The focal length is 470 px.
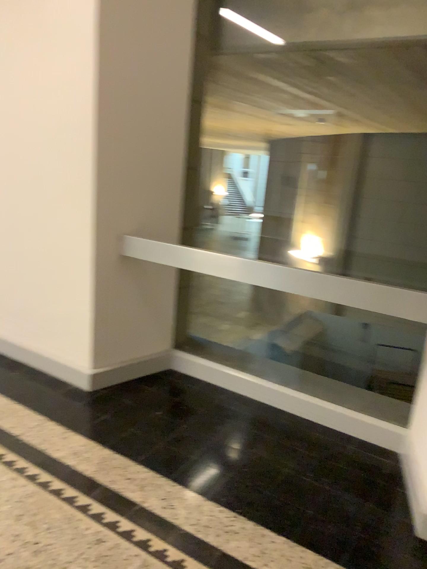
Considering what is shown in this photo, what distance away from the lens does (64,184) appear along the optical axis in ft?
8.95

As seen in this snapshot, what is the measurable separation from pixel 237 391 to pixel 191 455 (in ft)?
2.30

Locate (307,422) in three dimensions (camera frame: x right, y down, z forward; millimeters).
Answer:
(528, 797, 2697)

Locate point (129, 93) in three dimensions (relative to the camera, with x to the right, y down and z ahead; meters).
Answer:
(-0.48, -1.05, 2.62)

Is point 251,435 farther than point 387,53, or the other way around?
point 387,53

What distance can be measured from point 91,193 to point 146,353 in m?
1.13

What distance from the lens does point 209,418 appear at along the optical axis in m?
2.69

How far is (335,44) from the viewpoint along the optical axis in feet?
9.57

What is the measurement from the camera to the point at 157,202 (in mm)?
2928

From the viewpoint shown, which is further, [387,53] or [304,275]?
[387,53]

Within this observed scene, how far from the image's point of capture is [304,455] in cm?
240

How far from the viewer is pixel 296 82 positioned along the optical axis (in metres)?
4.00

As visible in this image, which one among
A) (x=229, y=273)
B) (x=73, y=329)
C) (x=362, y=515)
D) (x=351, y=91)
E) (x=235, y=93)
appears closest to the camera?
(x=362, y=515)

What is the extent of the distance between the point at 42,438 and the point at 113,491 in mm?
559

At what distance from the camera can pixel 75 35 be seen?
2486 mm

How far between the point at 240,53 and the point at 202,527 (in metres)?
2.95

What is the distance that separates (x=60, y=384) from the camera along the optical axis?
2.93 metres

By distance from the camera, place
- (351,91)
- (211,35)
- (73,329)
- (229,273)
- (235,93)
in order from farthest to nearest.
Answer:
(235,93) > (351,91) > (211,35) > (73,329) > (229,273)

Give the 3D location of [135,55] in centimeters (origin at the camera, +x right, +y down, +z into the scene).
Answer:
(-43, -125, 259)

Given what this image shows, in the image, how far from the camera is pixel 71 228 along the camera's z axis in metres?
2.76

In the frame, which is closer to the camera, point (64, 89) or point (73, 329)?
point (64, 89)

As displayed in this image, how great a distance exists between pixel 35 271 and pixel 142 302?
70 cm

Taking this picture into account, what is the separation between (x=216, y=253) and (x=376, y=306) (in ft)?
2.87
